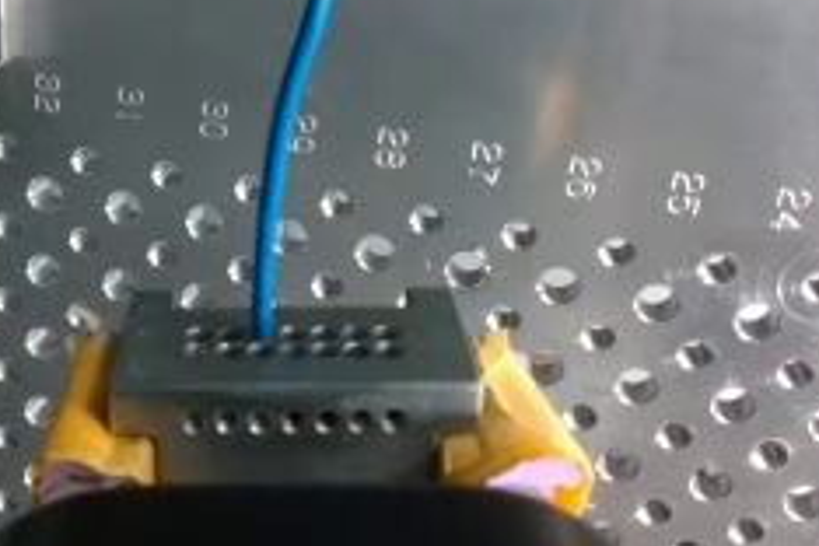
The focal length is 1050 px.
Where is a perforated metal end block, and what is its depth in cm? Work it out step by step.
Location: (327, 404)
Opposite edges: (113, 386), (477, 386)
Span in pixels = 477 - 113 = 364 px
True span ≈ 4.0 cm
Depth = focal length * true span / span in pixels = 1050 * 4.0 / 364 = 11.5 cm
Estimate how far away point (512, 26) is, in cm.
21.1
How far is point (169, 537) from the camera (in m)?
0.079
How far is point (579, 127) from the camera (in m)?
0.215
